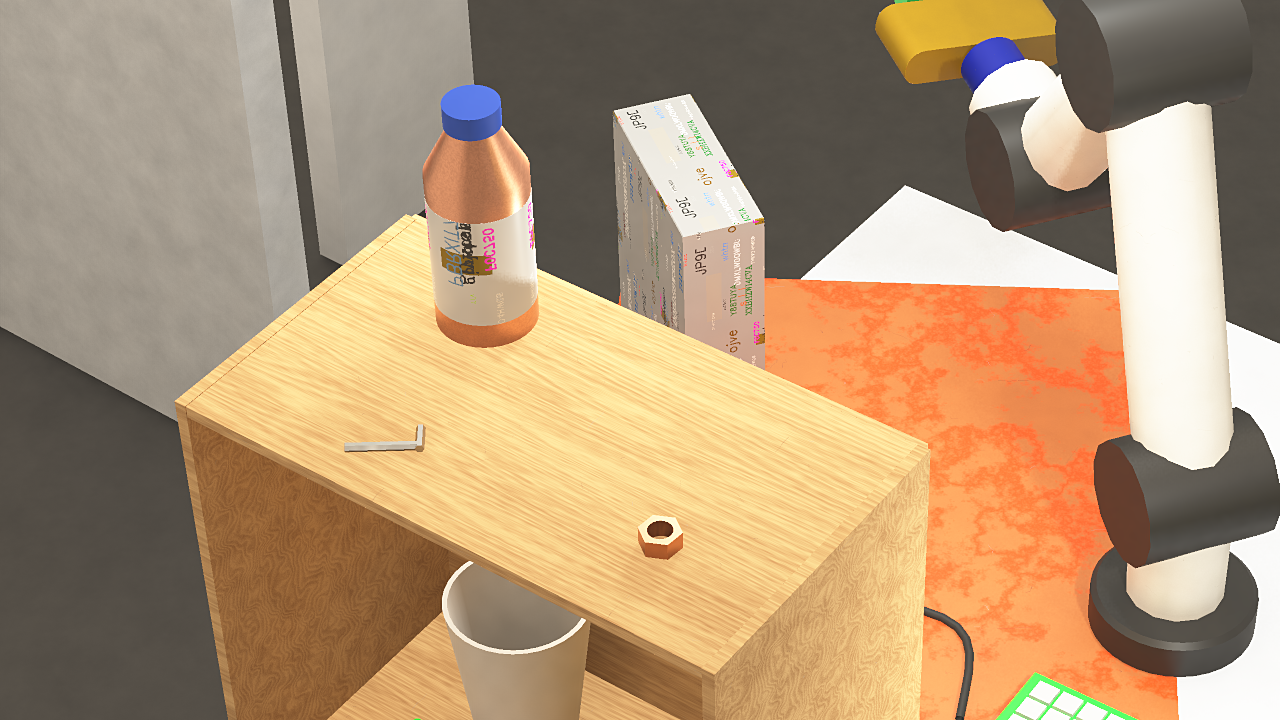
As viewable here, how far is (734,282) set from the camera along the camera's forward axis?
236.6cm

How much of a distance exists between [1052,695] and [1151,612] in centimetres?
9.8

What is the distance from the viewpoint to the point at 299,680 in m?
1.797

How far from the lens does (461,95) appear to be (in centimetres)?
156.9

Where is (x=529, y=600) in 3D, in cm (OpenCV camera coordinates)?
(-6.4, 13.9, 181.3)

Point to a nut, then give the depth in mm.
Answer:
(660, 529), 1520 mm

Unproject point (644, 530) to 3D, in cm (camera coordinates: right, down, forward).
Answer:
(0.2, 8.2, 151.2)

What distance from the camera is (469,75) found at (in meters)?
4.001

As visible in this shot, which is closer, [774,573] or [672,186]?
[774,573]

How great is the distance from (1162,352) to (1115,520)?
145 mm

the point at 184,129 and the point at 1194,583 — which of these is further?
the point at 184,129

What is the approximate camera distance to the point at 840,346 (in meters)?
2.543

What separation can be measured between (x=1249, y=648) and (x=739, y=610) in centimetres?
89.0

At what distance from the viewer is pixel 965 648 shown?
227.7 cm

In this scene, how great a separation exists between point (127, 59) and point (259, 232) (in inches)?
9.17

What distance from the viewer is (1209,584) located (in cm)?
223.4

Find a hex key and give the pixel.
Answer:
[390,444]

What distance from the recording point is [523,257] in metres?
1.608
